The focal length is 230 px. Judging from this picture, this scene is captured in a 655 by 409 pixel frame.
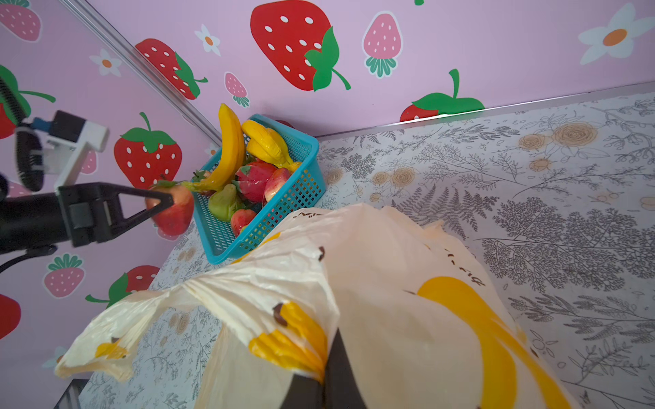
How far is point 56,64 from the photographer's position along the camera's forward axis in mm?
541

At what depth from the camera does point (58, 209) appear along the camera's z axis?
25.8 centimetres

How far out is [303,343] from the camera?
0.071 m

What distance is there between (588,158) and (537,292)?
0.171 meters

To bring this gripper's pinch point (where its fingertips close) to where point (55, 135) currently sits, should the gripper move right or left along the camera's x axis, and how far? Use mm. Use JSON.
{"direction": "left", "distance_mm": 300}

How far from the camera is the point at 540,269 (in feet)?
0.793

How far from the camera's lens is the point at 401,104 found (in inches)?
18.23

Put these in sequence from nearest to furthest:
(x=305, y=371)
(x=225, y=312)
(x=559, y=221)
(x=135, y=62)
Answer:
(x=305, y=371)
(x=225, y=312)
(x=559, y=221)
(x=135, y=62)

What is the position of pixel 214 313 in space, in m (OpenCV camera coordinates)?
(-0.043, 0.043, 0.091)

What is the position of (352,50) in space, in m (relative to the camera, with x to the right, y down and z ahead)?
(0.052, -0.253, 0.418)

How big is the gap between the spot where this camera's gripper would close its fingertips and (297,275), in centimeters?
2.3

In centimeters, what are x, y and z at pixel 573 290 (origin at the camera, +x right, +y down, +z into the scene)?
(24.1, 8.3, 22.1)

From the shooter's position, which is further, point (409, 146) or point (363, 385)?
point (409, 146)

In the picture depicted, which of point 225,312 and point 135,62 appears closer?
point 225,312

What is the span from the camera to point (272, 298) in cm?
9.0

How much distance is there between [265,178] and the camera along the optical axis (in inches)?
19.07

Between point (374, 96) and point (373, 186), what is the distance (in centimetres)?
18.6

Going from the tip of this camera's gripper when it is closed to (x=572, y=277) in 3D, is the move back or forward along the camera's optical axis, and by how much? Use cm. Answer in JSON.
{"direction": "forward", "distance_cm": 13.2}

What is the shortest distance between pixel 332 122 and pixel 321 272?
523mm

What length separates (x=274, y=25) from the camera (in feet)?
1.442

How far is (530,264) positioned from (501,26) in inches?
11.62

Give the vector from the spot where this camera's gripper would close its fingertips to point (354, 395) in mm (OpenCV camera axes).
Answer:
(9, -4, -36)

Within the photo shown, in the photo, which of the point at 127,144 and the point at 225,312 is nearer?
the point at 225,312

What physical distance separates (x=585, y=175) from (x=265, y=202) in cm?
48.4

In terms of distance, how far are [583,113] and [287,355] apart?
0.449m

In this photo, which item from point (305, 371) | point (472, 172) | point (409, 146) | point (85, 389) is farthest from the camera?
point (85, 389)

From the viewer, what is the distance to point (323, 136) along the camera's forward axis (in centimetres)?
61.1
